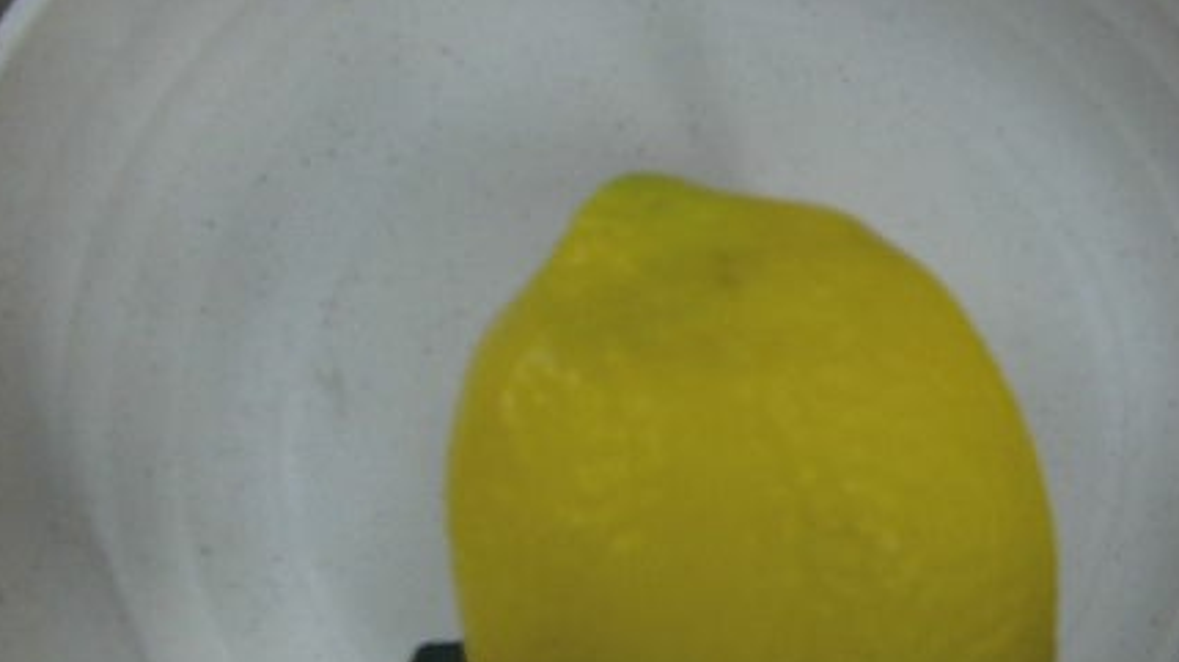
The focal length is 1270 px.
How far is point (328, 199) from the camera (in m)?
0.168
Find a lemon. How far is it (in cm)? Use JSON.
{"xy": [748, 523], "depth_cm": 11.7}
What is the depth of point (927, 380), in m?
0.122
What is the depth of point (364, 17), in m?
0.163
